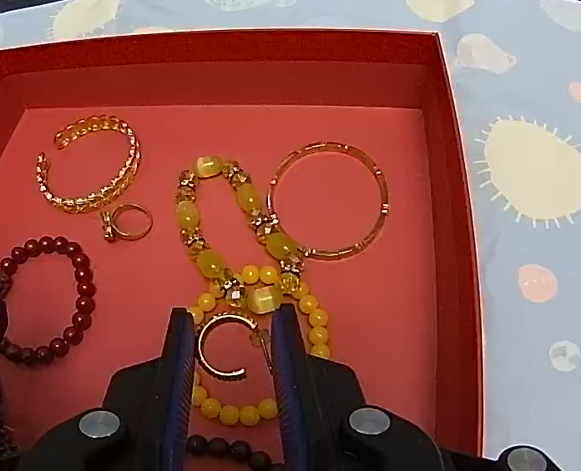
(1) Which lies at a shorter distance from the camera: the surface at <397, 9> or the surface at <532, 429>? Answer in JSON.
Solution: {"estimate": "surface at <532, 429>"}
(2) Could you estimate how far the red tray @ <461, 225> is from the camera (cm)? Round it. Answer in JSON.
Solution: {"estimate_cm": 18}
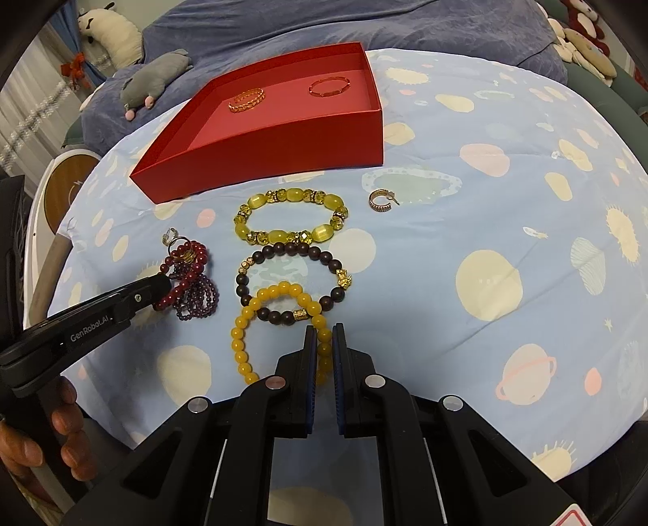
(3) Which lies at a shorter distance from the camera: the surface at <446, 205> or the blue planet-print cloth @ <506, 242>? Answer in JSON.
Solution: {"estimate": "blue planet-print cloth @ <506, 242>"}
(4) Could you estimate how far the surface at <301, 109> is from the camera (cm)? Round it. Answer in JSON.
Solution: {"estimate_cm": 24}
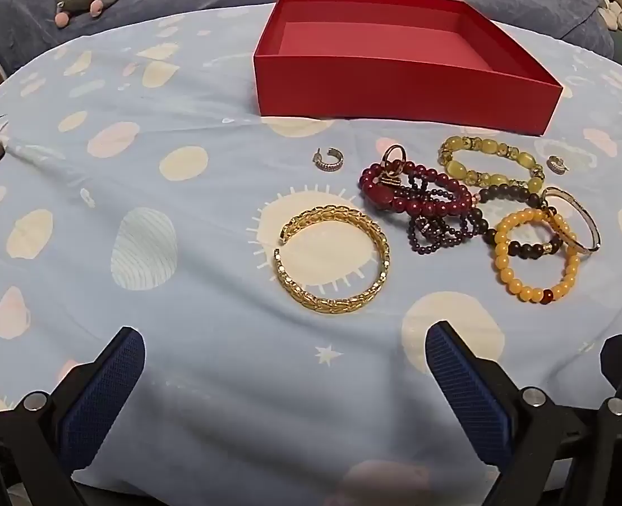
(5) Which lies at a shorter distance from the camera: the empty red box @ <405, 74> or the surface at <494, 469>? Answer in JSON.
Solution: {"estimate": "surface at <494, 469>"}
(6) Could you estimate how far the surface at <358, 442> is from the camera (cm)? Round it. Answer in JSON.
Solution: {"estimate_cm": 12}
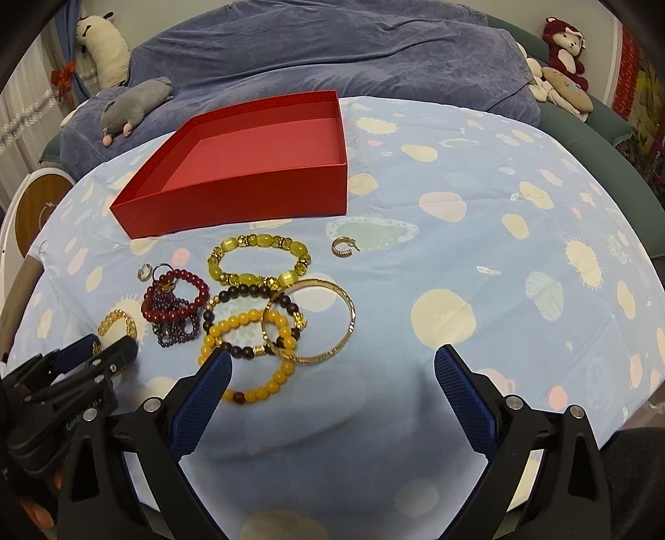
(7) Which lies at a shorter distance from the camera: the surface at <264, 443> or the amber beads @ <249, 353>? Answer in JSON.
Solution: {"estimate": "surface at <264, 443>"}
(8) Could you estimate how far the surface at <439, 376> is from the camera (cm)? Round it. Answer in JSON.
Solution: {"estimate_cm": 11}
